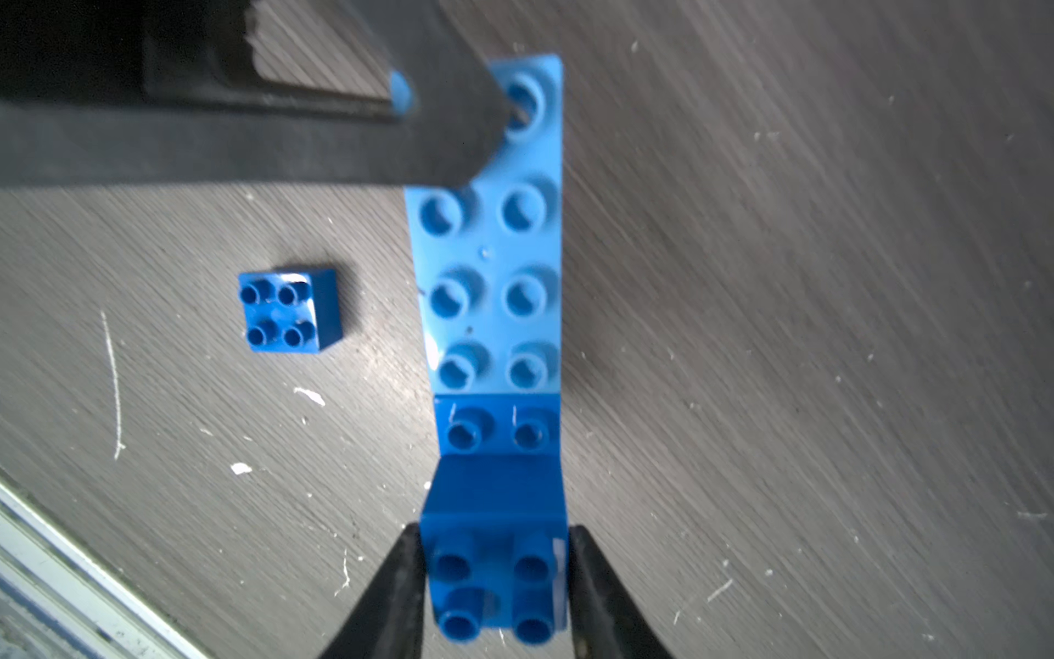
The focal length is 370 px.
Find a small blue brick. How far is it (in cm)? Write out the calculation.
Position in the image: (291, 305)
Endpoints: (289, 272), (292, 352)
Size in the image = sqrt((292 - 289)^2 + (352 - 272)^2) = 80 px
Real size: about 3.1 cm
Depth = focal length * real size / size in the image = 370 * 3.1 / 80 = 14.3 cm
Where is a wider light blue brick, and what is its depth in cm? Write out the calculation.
Position in the image: (485, 232)
Endpoints: (409, 224), (561, 225)
Size in the image = sqrt((561 - 409)^2 + (225 - 224)^2) = 152 px
Real size: about 3.0 cm
Depth = focal length * real size / size in the image = 370 * 3.0 / 152 = 7.3 cm
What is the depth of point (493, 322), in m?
0.081
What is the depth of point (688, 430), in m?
0.168
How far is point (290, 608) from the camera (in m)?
0.215
